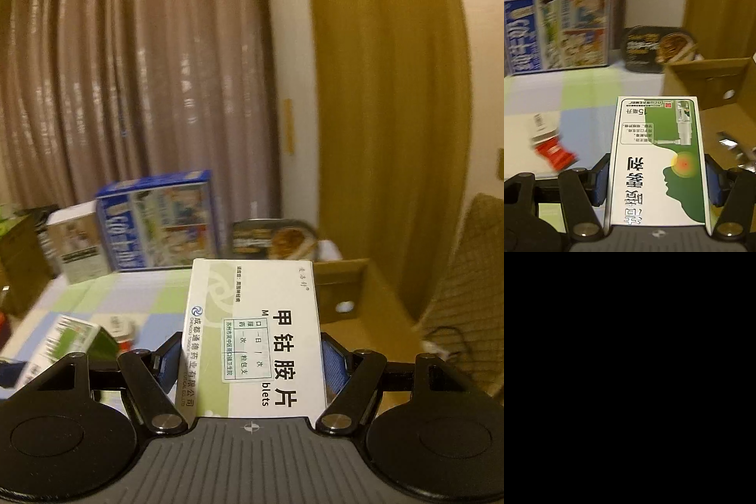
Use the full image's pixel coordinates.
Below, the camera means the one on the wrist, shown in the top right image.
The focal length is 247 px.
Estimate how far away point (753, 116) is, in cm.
54.3
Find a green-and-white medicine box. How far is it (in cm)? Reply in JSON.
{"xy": [658, 160], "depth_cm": 13.2}
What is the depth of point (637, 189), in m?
0.119
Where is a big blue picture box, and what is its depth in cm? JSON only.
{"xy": [556, 28], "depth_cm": 55.9}
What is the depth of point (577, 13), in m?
0.554
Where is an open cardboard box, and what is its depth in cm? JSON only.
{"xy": [716, 87], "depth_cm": 53.8}
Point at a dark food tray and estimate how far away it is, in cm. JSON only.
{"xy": [660, 48], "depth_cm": 64.9}
